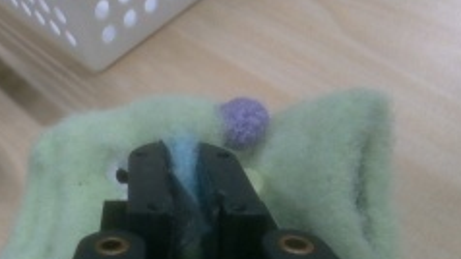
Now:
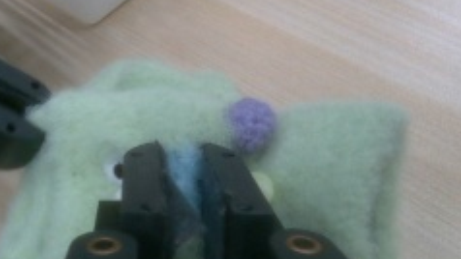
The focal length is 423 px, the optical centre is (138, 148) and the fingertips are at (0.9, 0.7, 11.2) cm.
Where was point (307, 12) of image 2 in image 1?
[299, 71]
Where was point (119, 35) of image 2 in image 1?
[124, 83]
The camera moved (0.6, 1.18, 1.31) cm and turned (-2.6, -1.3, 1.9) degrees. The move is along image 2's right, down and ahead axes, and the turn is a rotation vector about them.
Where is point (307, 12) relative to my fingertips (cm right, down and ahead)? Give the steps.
Same point in image 1: (299, 71)
Lens distortion: small
With the camera's turn undone = (299, 71) rotated by (2.6, 1.3, -1.9) degrees = (309, 45)
Shift in y = 45 - 12 = 33 px
Pixels from centre = 45 - 148 = -103 px
Depth = (focal length · move down - pixels from centre · move ahead) / shift = (423 · 1.18 - (-103) · 1.31) / 33 = (499.14 - (-134.93)) / 33 = 634.07 / 33 = 19.2 cm
Right of the camera = (x - centre x) · depth / focal length = (307 - 138) · 19.2 / 423 = 7.7 cm
Down from the camera = (y - centre y) · depth / focal length = (12 - 148) · 19.2 / 423 = -6.2 cm
Offset = (right, down, depth) - fingertips = (7.7, -6.2, 19.2) - (0.9, 0.7, 11.2) = (6.8, -6.9, 8.0) cm
Between the fingers? no
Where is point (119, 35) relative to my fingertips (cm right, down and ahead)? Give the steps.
Same point in image 1: (124, 83)
Lens distortion: small
With the camera's turn undone = (124, 83) rotated by (2.6, 1.3, -1.9) degrees = (131, 64)
Shift in y = 64 - 35 = 29 px
Pixels from centre = 64 - 148 = -84 px
Depth = (focal length · move down - pixels from centre · move ahead) / shift = (423 · 1.18 - (-84) · 1.31) / 29 = (499.14 - (-110.04)) / 29 = 609.18 / 29 = 21.0 cm
Right of the camera = (x - centre x) · depth / focal length = (119 - 138) · 21.0 / 423 = -0.9 cm
Down from the camera = (y - centre y) · depth / focal length = (35 - 148) · 21.0 / 423 = -5.6 cm
Offset = (right, down, depth) - fingertips = (-0.9, -5.6, 21.0) - (0.9, 0.7, 11.2) = (-1.8, -6.3, 9.8) cm
Between the fingers? no
